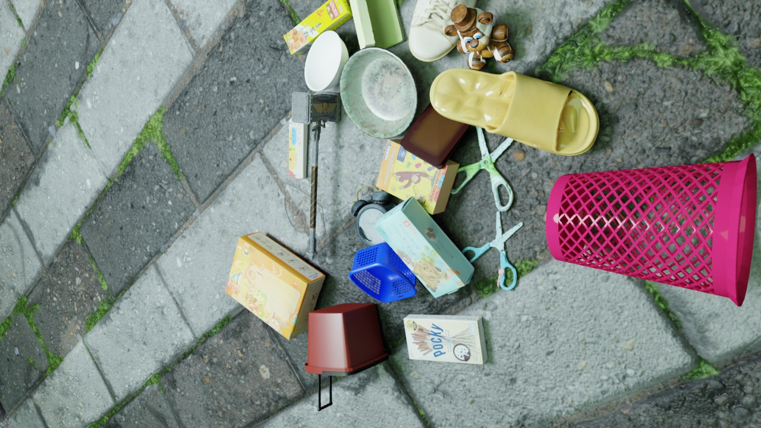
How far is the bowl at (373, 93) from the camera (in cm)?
94.6
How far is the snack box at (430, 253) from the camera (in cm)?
93.3
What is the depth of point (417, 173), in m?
0.927
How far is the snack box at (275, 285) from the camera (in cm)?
115.5
